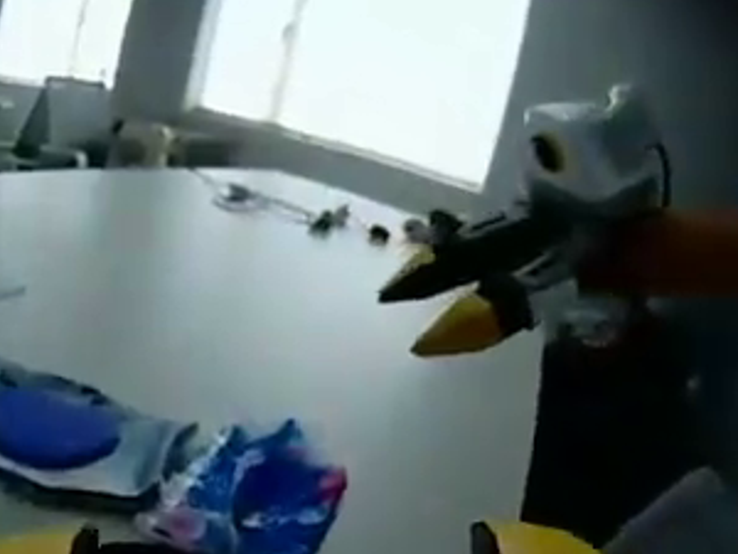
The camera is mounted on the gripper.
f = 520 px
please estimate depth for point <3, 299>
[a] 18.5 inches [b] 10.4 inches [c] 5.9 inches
[a]

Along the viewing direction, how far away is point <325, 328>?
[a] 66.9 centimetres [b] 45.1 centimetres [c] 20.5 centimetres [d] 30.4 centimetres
[a]

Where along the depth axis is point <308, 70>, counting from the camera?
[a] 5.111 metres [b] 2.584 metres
[b]

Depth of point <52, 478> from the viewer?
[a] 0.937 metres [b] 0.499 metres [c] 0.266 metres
[c]

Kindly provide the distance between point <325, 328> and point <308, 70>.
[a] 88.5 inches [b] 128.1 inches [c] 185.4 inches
[a]

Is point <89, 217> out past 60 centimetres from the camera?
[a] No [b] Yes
[b]

